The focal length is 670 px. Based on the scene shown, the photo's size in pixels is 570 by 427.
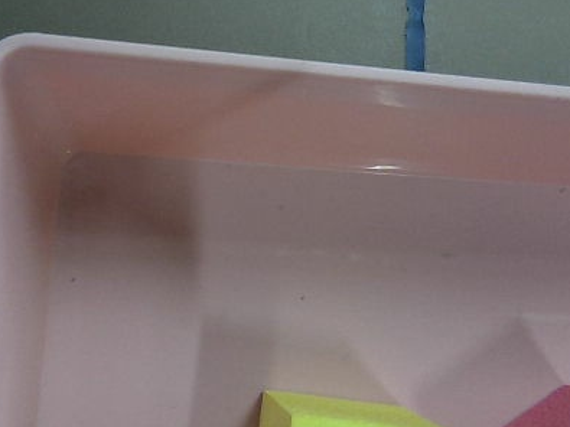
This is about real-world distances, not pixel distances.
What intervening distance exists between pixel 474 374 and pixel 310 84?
0.166 metres

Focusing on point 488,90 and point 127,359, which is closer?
point 488,90

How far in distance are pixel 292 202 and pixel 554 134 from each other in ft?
0.362

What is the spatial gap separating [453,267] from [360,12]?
0.129m

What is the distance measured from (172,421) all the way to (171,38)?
168 millimetres

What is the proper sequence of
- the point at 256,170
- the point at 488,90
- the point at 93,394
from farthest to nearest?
the point at 256,170
the point at 93,394
the point at 488,90

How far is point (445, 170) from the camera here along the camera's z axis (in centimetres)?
31.2

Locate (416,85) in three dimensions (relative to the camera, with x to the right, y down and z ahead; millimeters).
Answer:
(41, -40, 211)

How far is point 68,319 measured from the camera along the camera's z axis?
275 millimetres

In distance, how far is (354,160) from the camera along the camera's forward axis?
30.1 centimetres

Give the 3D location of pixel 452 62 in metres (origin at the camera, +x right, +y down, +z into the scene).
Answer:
(0.082, -0.074, 0.330)

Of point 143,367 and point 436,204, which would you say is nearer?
point 143,367

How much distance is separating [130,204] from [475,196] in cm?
15.9

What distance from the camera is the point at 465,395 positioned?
0.305m

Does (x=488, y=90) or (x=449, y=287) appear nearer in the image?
(x=488, y=90)

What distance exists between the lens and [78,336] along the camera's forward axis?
0.902 ft

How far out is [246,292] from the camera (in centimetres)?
29.2

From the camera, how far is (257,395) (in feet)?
0.940

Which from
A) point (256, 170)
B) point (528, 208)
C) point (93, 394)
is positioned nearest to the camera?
point (93, 394)

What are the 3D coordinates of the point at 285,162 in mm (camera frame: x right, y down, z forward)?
(0, -23, 301)

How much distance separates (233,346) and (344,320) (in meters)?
0.050

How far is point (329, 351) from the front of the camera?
0.296m

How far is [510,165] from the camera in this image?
0.982 ft
